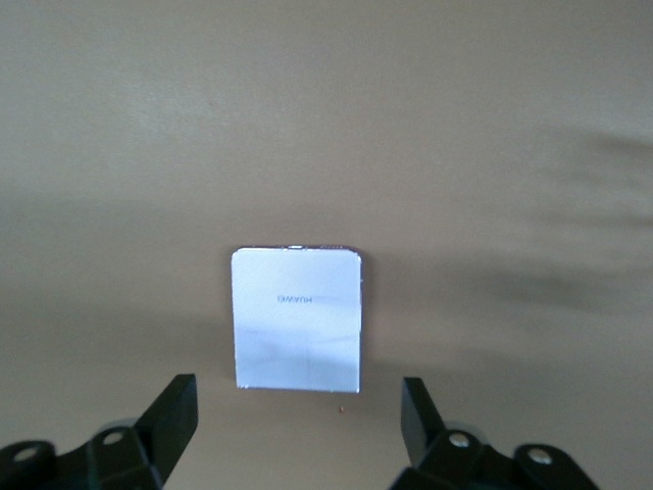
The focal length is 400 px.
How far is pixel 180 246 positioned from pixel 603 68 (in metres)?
0.26

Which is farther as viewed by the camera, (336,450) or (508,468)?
(336,450)

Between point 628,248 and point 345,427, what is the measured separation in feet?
0.66

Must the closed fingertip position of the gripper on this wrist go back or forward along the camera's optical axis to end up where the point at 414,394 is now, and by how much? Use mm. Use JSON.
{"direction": "back", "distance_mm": 31}

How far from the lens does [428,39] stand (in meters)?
0.22

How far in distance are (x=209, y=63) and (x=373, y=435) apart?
9.72 inches

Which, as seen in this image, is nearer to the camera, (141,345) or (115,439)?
(115,439)

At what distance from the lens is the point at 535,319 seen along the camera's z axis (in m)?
0.24

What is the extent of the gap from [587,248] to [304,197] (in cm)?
16.9

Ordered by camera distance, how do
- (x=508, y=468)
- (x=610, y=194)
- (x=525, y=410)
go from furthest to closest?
(x=525, y=410)
(x=610, y=194)
(x=508, y=468)

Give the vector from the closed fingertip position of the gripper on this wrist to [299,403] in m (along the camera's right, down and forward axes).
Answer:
(-0.008, 0.041, 0.088)

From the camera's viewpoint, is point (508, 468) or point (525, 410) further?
point (525, 410)

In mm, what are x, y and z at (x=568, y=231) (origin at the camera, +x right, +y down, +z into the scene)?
(140, -9, 229)

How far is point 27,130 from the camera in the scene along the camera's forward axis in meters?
0.23

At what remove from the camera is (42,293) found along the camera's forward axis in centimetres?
24.6

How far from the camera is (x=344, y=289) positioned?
0.735 ft

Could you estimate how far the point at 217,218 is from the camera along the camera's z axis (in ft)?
0.77

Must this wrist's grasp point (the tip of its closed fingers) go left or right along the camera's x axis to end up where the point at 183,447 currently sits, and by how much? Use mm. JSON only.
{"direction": "left", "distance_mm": 41}

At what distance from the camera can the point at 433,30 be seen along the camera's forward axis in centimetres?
21.6

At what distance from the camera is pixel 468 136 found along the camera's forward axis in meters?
0.22

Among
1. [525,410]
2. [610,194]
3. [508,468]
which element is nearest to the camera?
[508,468]

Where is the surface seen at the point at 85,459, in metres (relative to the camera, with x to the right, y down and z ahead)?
(-0.064, 0.056, 0.102)

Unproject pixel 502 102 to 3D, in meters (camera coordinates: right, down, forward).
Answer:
(0.097, -0.081, 0.220)

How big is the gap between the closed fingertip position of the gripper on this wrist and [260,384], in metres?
0.08

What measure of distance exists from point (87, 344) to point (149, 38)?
19.0cm

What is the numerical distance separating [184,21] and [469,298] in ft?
0.75

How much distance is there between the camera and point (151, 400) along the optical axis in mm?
254
